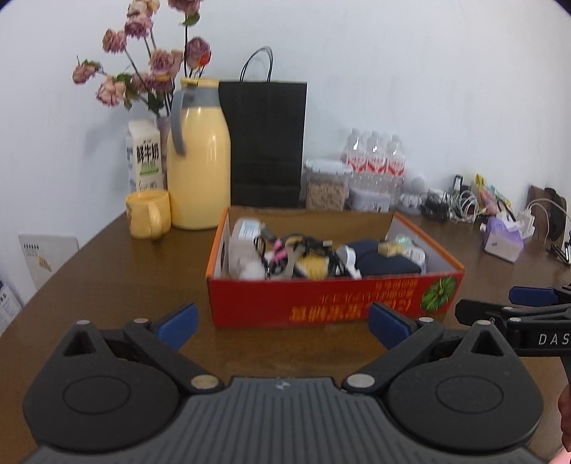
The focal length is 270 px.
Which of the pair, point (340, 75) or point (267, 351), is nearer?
point (267, 351)

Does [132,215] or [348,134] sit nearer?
[132,215]

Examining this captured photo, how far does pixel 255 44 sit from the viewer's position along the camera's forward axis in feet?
1.968

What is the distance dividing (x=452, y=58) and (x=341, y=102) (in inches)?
18.45

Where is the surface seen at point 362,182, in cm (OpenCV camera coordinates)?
(22.3, -15.9, 72.5)

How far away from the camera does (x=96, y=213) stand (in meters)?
0.769

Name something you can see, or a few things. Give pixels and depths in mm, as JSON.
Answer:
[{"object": "filled box", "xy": [335, 303], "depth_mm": 288}]

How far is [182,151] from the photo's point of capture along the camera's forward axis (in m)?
0.460

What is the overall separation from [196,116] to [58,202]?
29.21 inches

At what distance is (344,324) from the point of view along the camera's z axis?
307mm

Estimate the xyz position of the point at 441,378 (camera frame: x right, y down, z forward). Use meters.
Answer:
(0.041, 0.037, 0.054)

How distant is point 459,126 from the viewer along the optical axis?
2.336ft

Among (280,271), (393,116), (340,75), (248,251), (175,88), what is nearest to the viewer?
(280,271)

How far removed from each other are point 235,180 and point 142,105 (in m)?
0.391

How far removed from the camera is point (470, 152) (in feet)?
2.461

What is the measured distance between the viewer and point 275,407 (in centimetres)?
5.0

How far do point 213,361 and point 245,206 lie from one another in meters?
0.481

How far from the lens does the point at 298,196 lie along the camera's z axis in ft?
2.207
